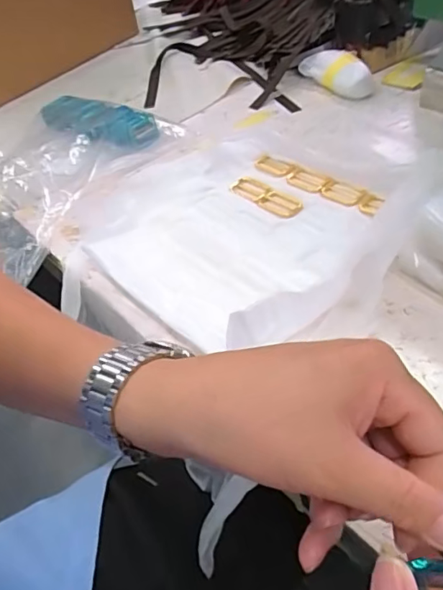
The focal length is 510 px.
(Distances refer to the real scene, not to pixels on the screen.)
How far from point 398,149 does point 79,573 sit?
0.56 meters

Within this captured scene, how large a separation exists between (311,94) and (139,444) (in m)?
0.62

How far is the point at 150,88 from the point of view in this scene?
2.709 feet

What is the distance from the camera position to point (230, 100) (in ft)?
2.42

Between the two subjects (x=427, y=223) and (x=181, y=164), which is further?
(x=181, y=164)

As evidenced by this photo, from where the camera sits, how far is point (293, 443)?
0.21m

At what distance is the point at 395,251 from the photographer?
1.411 ft

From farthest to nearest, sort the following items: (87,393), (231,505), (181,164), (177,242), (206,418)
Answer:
(181,164) → (177,242) → (231,505) → (87,393) → (206,418)

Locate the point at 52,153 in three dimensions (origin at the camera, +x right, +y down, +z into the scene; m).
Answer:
(-0.197, -0.165, 0.607)

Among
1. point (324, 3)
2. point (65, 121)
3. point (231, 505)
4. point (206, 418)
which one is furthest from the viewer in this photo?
point (324, 3)

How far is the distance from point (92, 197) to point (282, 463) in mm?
399

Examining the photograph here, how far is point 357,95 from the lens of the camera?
679mm

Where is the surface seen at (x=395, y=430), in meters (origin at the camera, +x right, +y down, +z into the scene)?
(0.081, 0.063, 0.236)

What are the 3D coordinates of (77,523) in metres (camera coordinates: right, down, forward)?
(-0.119, 0.190, 0.433)

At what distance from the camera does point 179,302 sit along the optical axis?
478 millimetres

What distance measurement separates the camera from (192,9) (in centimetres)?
100.8

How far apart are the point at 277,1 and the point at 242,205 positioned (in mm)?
560

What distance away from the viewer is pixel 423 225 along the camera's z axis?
0.41 metres

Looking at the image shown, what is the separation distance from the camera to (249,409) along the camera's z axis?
0.693 ft

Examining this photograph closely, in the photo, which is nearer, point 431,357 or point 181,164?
point 431,357

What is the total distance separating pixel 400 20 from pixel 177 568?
731mm

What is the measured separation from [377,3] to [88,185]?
0.47 meters

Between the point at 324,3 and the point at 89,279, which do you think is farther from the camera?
the point at 324,3
